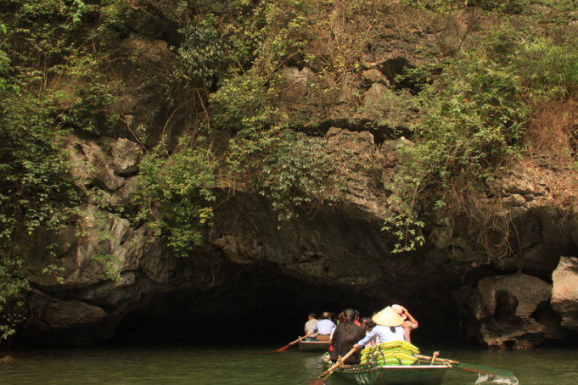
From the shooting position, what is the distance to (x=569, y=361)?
8.27 metres

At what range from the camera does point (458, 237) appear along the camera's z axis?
10145mm

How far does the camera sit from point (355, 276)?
1195 centimetres

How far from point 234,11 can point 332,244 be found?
6746 millimetres

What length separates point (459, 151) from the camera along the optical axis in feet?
30.8

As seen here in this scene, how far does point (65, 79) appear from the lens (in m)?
11.4

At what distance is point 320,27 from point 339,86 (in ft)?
6.33

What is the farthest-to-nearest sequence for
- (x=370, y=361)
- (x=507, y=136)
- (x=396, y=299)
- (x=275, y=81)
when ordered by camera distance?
(x=396, y=299), (x=275, y=81), (x=507, y=136), (x=370, y=361)

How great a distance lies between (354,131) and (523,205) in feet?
13.3

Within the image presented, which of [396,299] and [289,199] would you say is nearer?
[289,199]

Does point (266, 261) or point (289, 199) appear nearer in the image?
point (289, 199)

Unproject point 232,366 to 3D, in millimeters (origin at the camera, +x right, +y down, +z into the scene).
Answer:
(-1157, 3560, 9067)

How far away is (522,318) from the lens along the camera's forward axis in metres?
10.2

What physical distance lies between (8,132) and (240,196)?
5.14 metres

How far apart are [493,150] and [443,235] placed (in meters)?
2.17

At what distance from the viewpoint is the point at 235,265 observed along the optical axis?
45.5ft

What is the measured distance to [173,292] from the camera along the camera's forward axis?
15.1 metres

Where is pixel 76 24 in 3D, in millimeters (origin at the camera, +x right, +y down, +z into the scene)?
(-5415, -4302, 11652)

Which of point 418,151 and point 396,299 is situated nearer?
point 418,151

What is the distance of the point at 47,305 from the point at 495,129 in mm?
10748

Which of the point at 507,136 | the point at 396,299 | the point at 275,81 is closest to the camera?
the point at 507,136

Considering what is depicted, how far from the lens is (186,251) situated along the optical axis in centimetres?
1153

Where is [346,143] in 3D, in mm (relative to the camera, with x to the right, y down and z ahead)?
(1369, -1153, 10522)
